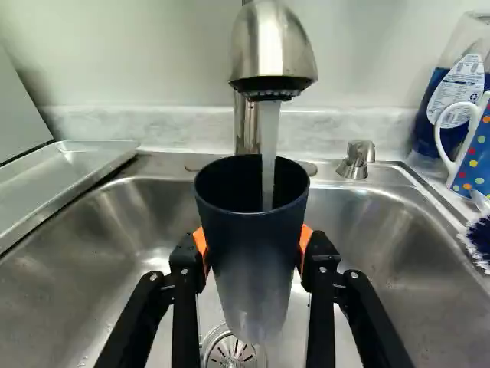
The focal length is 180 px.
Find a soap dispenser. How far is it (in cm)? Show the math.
Location: (357, 159)
Endpoints: (349, 179), (366, 139)
Span in pixels = √((366 − 349)² + (179 − 139)²) = 43 px
True span ≈ 7.2 cm
Depth = focal length × true span ÷ span in pixels = 180 × 7.2 ÷ 43 = 30.1 cm
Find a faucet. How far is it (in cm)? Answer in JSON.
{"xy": [273, 46], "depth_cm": 8.8}
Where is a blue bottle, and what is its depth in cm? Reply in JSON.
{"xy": [451, 100], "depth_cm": 27.9}
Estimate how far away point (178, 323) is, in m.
0.09
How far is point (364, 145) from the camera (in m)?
0.31
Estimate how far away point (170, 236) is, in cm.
40.0
